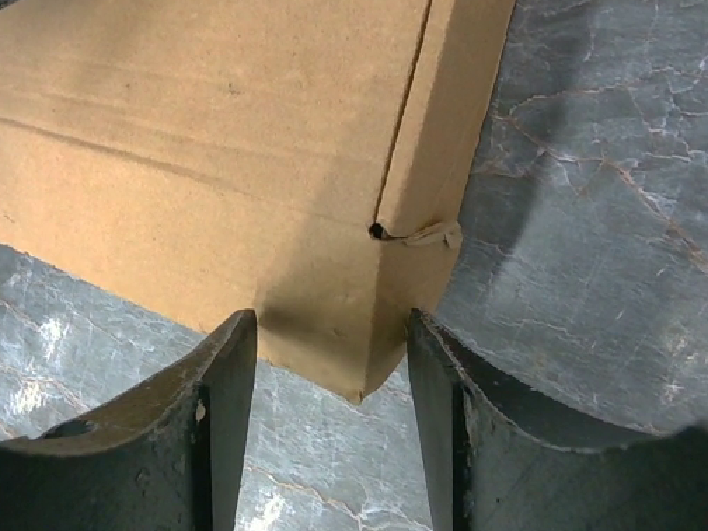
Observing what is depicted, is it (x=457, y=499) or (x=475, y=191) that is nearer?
(x=457, y=499)

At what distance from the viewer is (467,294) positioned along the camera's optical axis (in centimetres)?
16.9

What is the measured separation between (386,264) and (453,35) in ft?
0.176

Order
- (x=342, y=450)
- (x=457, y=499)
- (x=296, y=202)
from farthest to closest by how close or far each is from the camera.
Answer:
(x=342, y=450) > (x=296, y=202) > (x=457, y=499)

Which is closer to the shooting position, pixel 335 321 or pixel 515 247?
pixel 335 321

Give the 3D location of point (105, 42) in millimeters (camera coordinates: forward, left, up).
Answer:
(163, 76, 68)

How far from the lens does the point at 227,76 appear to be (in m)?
0.143

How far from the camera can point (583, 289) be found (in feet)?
0.508

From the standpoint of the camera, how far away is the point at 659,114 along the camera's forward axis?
0.145 meters

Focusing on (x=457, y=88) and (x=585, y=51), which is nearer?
(x=457, y=88)

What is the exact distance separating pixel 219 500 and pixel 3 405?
0.236 m

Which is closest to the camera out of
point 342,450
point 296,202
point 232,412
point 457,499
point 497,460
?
point 497,460

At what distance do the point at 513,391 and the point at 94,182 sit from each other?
0.143 metres

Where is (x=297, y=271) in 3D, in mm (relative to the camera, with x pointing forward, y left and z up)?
(140, 14, -1)

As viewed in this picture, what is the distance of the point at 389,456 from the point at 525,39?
136mm

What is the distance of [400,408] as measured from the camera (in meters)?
0.180

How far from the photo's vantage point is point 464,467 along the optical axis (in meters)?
0.085

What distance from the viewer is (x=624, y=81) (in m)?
0.149

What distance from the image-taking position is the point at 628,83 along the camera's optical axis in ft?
0.486

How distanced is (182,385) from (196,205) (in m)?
0.071

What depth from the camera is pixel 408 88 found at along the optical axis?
12.1 centimetres

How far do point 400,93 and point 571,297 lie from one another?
0.078m

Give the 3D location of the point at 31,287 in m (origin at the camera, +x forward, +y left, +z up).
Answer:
(0.263, 0.158, -0.011)
